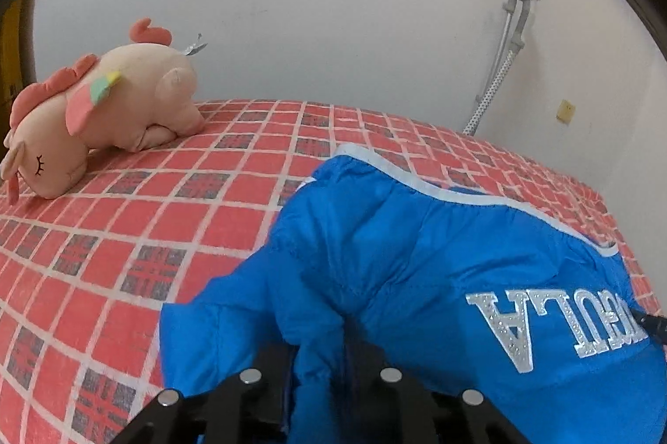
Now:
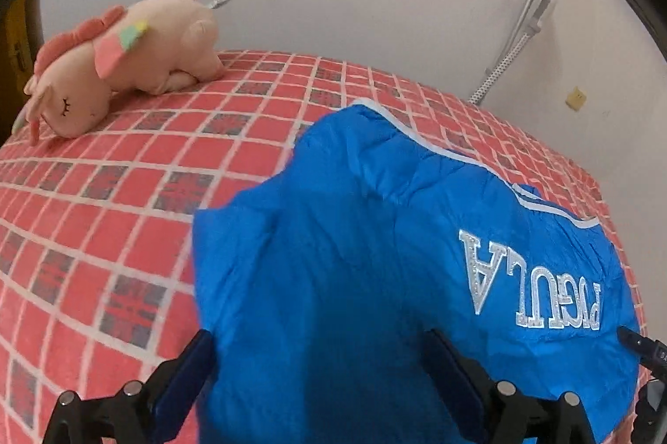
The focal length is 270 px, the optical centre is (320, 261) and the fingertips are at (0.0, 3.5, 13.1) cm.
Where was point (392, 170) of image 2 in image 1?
[387, 253]
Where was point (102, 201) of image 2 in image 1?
[71, 277]
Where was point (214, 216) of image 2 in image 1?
[178, 316]
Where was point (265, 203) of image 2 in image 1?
[241, 298]
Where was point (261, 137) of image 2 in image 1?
[241, 200]
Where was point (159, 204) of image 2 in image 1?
[127, 286]
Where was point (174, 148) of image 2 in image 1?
[146, 216]
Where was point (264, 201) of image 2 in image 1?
[240, 295]
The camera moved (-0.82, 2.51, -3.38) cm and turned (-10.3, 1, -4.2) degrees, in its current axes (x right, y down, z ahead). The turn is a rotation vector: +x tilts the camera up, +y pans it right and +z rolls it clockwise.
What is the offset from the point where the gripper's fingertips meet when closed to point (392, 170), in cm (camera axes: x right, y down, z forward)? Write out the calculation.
Same point in image 1: (387, 253)
Lens distortion: too large to triangulate
Depth by eye ~ 15.8 cm
Right of the camera ~ 4.5 cm
Down from the camera ~ -5.7 cm
Offset = (right, down, depth) - fingertips = (4.5, -5.7, 15.8) - (0.0, 3.5, 13.1) = (4.5, -9.2, 2.7) cm
Would the fingertips close on that exact spot? no
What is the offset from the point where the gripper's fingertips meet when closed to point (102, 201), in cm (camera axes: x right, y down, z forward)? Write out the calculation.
Same point in image 1: (71, 277)
Lens distortion: too large to triangulate
Depth by eye ~ 17.1 cm
Right of the camera ~ -18.8 cm
Down from the camera ~ -5.2 cm
Offset = (right, down, depth) - fingertips = (-18.8, -5.2, 17.1) - (0.0, 3.5, 13.1) = (-18.8, -8.7, 4.0) cm
Would the fingertips close on that exact spot? no
